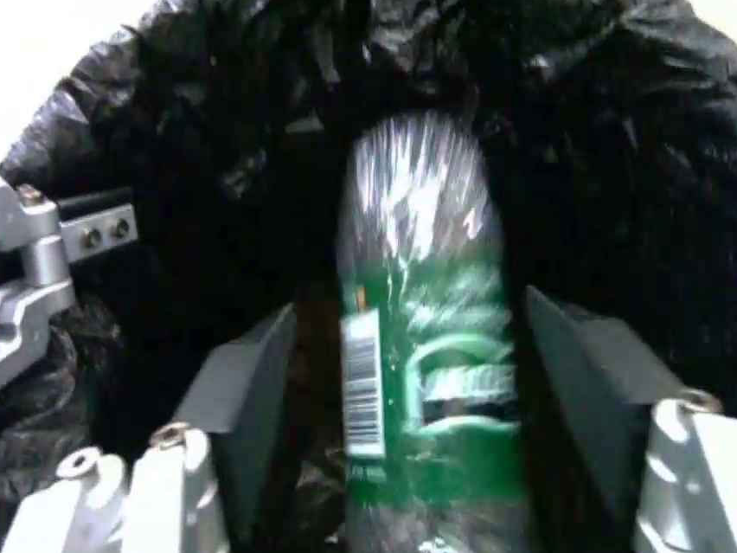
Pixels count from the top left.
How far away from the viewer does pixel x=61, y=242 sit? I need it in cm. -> Somewhere near 15.4 cm.
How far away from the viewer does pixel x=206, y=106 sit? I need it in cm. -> Somewhere near 17.1 cm.
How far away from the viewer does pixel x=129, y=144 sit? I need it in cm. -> Somewhere near 16.6 cm.
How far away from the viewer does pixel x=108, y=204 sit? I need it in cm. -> Somewhere near 16.7 cm.
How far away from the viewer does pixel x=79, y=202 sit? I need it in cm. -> Somewhere near 15.8 cm.
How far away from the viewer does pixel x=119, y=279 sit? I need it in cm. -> Somewhere near 18.1 cm.
